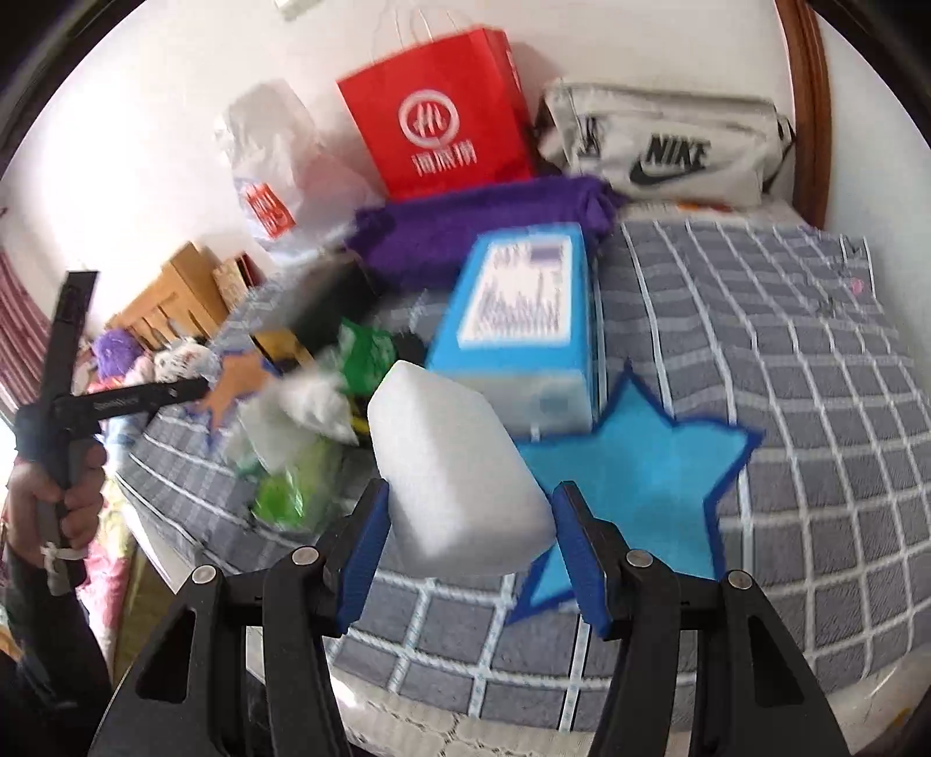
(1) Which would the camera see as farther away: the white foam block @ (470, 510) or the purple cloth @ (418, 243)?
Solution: purple cloth
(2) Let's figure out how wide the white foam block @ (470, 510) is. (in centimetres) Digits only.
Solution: 4.7
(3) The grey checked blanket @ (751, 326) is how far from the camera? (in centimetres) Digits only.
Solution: 21.0
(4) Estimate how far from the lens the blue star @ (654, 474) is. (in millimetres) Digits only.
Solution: 173
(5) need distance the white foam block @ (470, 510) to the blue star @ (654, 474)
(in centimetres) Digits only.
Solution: 12.5
